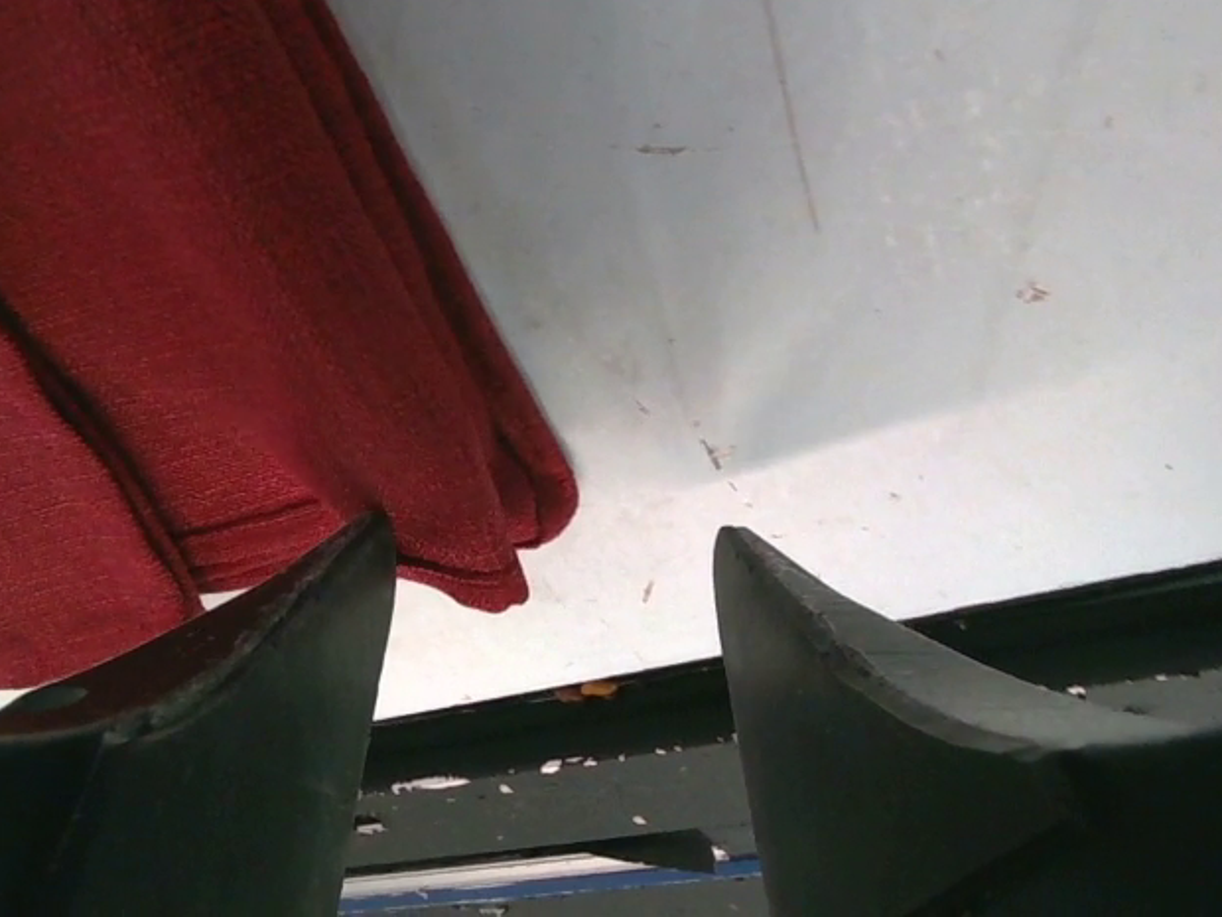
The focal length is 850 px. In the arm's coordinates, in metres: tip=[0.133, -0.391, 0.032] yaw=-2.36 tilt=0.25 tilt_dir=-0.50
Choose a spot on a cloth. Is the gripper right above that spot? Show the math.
Cloth: pixel (117, 350)
Going straight down, the gripper lands at: (552, 484)
Error right in the picture: about -0.080 m
Error up in the picture: about 0.026 m
Picture right, in the arm's axes = (cos(yaw), sin(yaw)) = (cos(-2.36), sin(-2.36)) = (-0.710, -0.704)
Picture up, in the arm's axes = (-sin(yaw), cos(yaw)) = (0.704, -0.710)
Move = error right * picture right + error up * picture up = -0.080 * (-0.710, -0.704) + 0.026 * (0.704, -0.710) = (0.075, 0.038) m
Goal = tip + move = (0.133, -0.391) + (0.075, 0.038) = (0.208, -0.353) m
Distance to move = sqrt(0.075^2 + 0.038^2) = 0.084 m
Lined up (within 0.02 m)? 0.084 >= 0.02, so no
